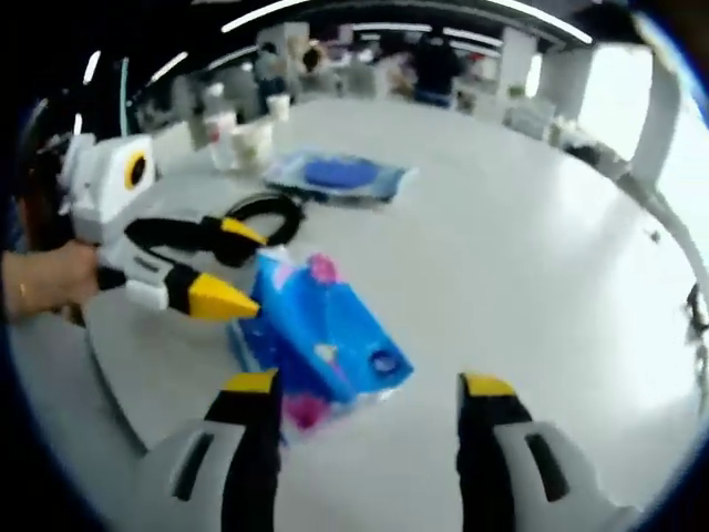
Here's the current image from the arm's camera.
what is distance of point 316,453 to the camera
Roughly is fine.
The depth of point 316,453 is 0.12 meters.
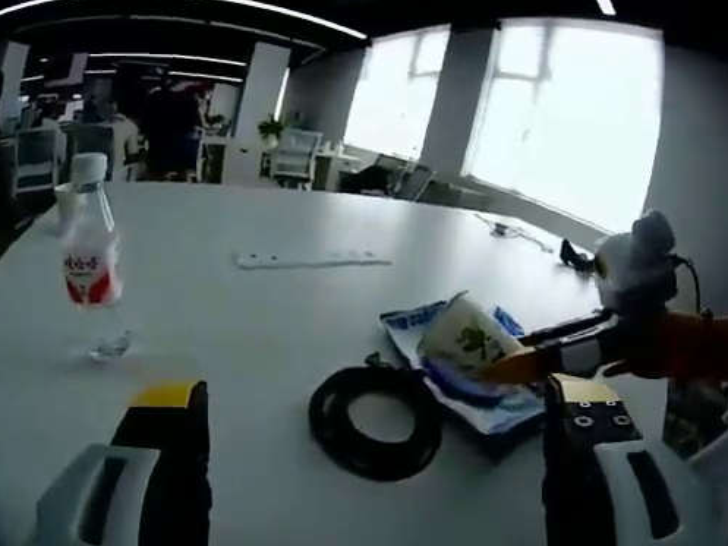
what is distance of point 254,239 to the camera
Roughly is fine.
The depth of point 254,239 is 0.54 meters.
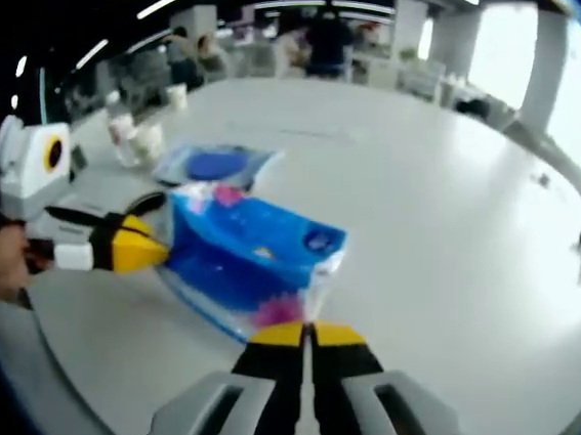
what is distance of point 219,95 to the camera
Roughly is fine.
The depth of point 219,95 is 0.69 meters.
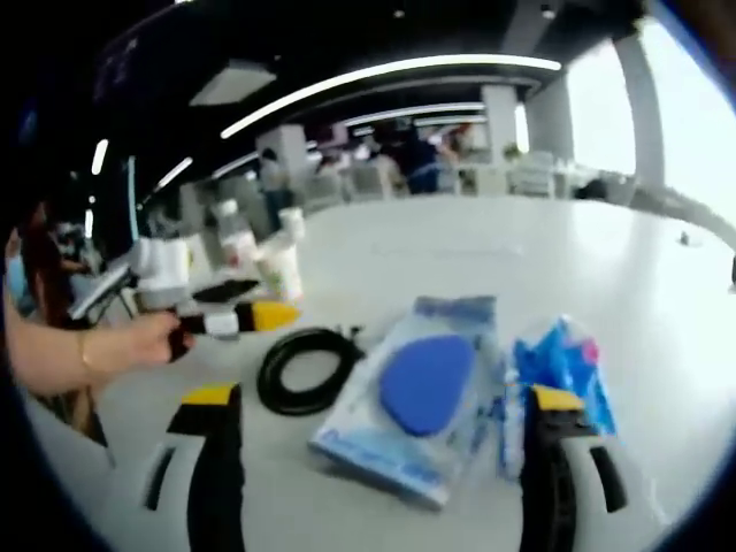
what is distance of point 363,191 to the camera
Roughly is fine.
The depth of point 363,191 is 2.56 meters.
